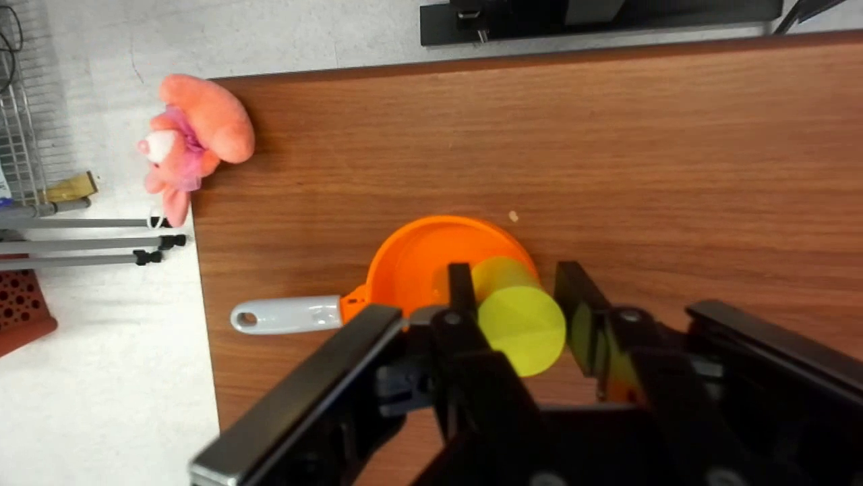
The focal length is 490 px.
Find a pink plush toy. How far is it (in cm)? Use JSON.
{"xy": [202, 136], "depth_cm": 25.8}
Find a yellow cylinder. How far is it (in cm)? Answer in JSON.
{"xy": [522, 325], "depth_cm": 15.5}
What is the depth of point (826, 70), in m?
0.221
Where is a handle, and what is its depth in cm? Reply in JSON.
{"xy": [298, 314], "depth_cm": 26.9}
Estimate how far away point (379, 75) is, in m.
0.262
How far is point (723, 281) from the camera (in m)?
0.249
